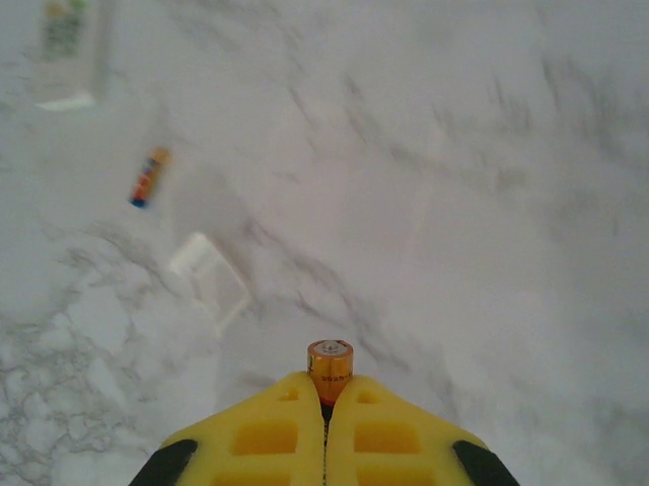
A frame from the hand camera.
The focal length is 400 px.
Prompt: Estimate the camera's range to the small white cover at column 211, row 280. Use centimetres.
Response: about 24.9 centimetres

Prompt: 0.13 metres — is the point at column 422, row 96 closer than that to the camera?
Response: no

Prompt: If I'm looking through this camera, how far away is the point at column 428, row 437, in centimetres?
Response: about 6.4 centimetres

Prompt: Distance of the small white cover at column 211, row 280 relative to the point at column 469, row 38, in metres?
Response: about 0.201 metres

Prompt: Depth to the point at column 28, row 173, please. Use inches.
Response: about 12.6 inches

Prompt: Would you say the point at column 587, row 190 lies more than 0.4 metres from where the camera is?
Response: no

